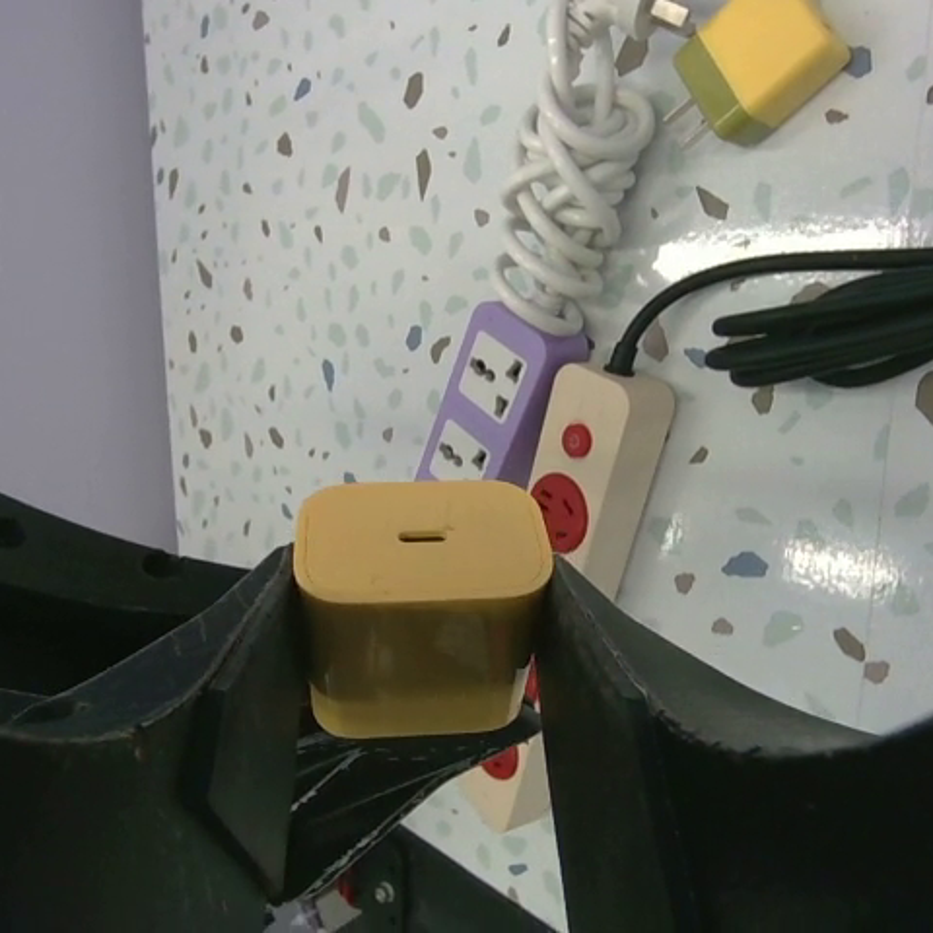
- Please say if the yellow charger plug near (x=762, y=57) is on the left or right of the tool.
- Right, I think.
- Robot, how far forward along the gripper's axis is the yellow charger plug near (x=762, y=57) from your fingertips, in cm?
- About 19.6 centimetres, forward only.
